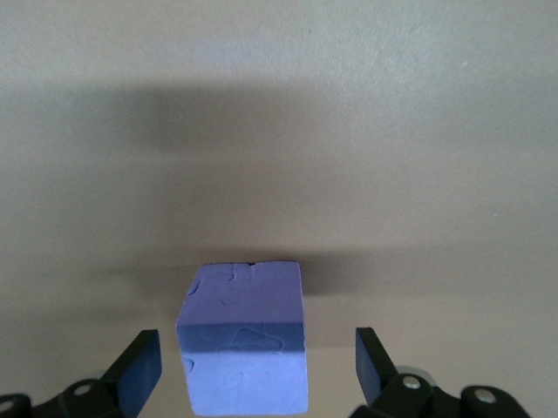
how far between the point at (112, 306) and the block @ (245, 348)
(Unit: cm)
10.7 centimeters
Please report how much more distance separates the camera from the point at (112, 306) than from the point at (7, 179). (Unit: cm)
2.8 centimeters
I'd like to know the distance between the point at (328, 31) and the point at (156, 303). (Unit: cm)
17.5 centimeters
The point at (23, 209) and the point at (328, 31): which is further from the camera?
the point at (23, 209)
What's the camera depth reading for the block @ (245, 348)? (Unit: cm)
14.1 centimeters
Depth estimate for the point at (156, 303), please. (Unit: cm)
20.2 centimeters
